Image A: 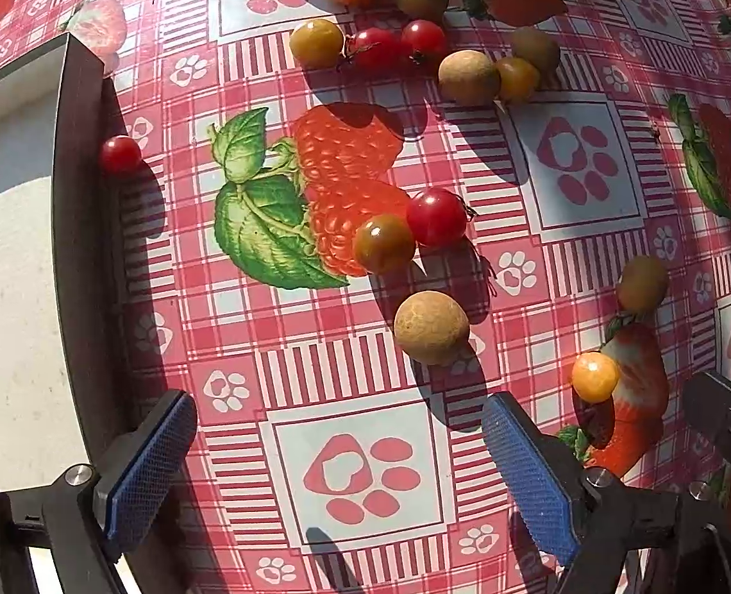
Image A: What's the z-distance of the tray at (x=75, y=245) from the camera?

It's 12.4 cm away.

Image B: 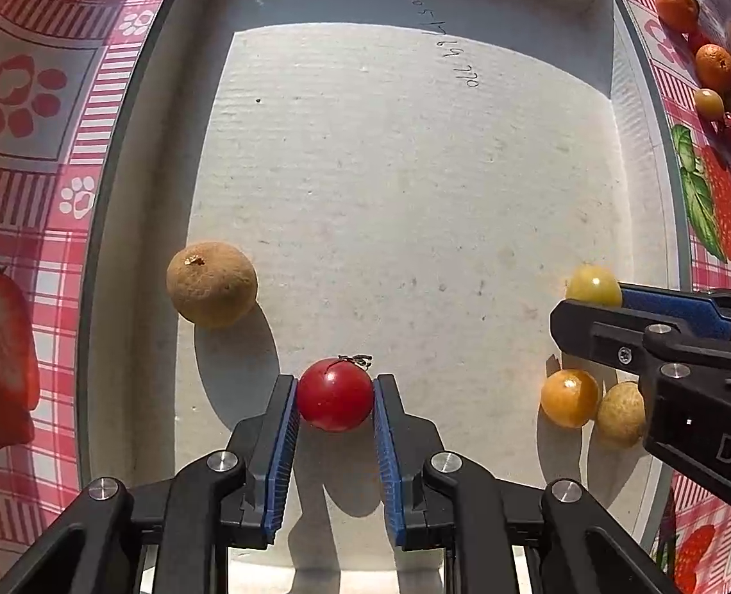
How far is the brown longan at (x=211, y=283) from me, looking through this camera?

Approximately 10.2 cm.

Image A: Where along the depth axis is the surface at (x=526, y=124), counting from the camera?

The camera is 15.7 cm from the surface at (x=526, y=124).

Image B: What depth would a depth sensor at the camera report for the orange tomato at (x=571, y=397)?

Estimated at 12.0 cm.

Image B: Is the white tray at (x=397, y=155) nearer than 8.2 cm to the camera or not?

nope

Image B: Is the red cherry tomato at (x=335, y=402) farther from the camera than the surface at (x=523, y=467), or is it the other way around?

I'd go with the surface at (x=523, y=467).

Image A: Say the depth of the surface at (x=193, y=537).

It's about 14.7 cm away.

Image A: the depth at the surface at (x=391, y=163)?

Approximately 15.3 cm.

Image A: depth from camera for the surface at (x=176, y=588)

13.7 cm.

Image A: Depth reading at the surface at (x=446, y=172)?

About 15.4 cm.

